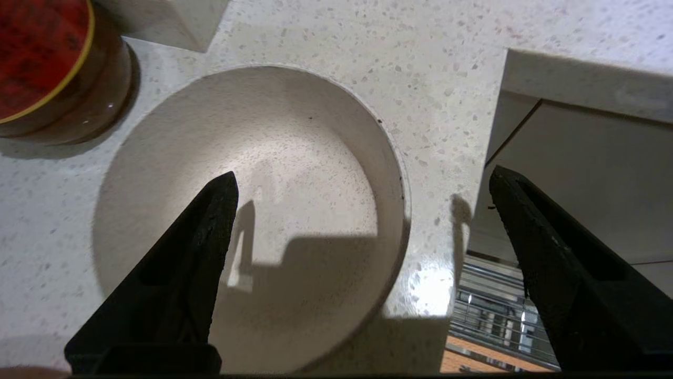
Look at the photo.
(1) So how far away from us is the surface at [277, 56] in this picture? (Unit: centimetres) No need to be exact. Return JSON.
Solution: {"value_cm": 21}
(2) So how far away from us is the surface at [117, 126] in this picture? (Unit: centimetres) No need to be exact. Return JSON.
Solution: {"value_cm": 22}
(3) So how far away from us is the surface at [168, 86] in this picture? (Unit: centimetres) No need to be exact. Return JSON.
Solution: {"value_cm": 22}
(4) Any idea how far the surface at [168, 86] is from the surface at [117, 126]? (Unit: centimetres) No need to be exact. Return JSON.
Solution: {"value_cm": 4}
